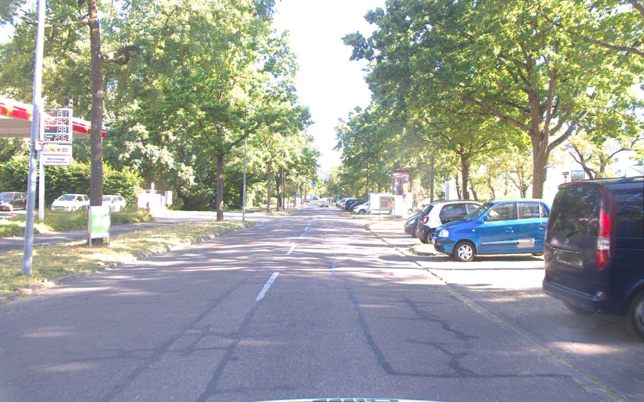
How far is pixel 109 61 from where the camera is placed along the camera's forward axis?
16.1 m

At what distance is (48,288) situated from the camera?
10.1 metres

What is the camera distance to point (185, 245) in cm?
1969

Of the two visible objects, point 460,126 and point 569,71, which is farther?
point 460,126

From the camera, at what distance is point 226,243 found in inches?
823

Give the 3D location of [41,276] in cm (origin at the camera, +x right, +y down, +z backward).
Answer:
(-563, 148, -1068)

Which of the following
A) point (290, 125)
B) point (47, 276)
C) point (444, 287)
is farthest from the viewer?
point (290, 125)

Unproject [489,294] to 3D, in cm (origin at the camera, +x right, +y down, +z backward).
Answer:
(268, 153, -895)

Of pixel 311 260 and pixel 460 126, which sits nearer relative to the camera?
pixel 311 260

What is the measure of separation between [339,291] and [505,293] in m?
2.84

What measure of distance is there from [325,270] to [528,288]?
173 inches

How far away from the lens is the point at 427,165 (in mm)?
57271

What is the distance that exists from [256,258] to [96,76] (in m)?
7.06

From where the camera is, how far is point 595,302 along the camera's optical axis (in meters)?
6.23

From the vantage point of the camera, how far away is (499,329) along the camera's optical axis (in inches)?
258

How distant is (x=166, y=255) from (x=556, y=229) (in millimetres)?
12272

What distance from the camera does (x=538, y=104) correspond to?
23636 mm

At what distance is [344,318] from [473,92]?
2117 cm

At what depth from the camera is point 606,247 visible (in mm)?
6146

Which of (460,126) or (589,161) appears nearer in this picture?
(460,126)

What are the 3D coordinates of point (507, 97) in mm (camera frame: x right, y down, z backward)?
(8743, -4654, -26258)

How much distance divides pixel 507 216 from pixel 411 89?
14477 millimetres

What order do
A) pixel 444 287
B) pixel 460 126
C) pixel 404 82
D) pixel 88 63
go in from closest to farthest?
pixel 444 287, pixel 88 63, pixel 404 82, pixel 460 126
